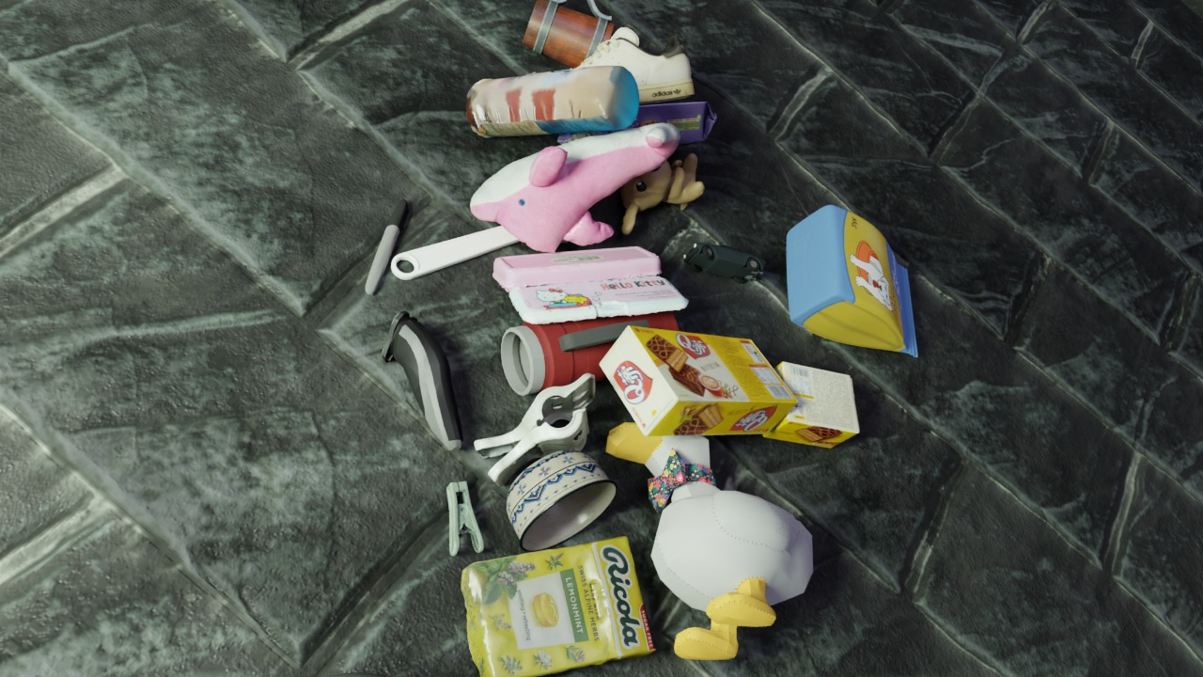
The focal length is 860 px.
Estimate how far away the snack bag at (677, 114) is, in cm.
117.6
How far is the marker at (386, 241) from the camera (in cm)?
99.6
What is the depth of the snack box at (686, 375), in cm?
98.5
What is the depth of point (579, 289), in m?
0.988
